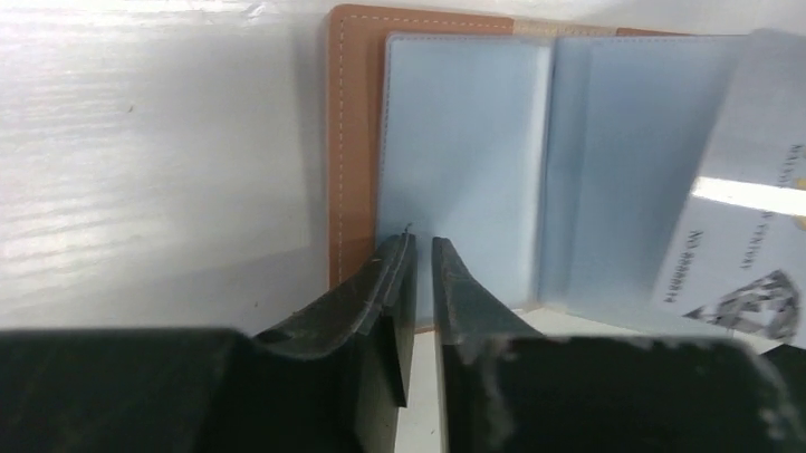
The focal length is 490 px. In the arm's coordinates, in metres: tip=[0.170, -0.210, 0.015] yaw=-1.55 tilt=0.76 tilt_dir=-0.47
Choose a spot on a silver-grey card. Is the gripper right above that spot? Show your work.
Silver-grey card: at (789, 196)
Where the gripper would land: (412, 235)
Error right in the picture ≈ 0.082 m
Error up in the picture ≈ 0.020 m
Picture right, in the arm's axes = (cos(yaw), sin(yaw)) = (cos(-1.55), sin(-1.55)) = (0.021, -1.000)
Picture up, in the arm's axes = (-sin(yaw), cos(yaw)) = (1.000, 0.021)
Move = error right * picture right + error up * picture up = 0.082 * (0.021, -1.000) + 0.020 * (1.000, 0.021) = (0.022, -0.082) m
Goal = tip + move = (0.170, -0.210) + (0.022, -0.082) = (0.192, -0.292) m
Distance to move = sqrt(0.022^2 + (-0.082)^2) = 0.085 m
Lined up (within 0.02 m)? 0.085 >= 0.02, so no
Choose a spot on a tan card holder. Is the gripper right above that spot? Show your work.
Tan card holder: at (466, 157)
Where the gripper would land: (412, 235)
Error right in the picture ≈ 0.016 m
Error up in the picture ≈ 0.026 m
Picture right, in the arm's axes = (cos(yaw), sin(yaw)) = (cos(-1.55), sin(-1.55)) = (0.021, -1.000)
Picture up, in the arm's axes = (-sin(yaw), cos(yaw)) = (1.000, 0.021)
Move = error right * picture right + error up * picture up = 0.016 * (0.021, -1.000) + 0.026 * (1.000, 0.021) = (0.026, -0.015) m
Goal = tip + move = (0.170, -0.210) + (0.026, -0.015) = (0.196, -0.225) m
Distance to move = sqrt(0.026^2 + (-0.015)^2) = 0.030 m
Lined up (within 0.02 m)? 0.030 >= 0.02, so no
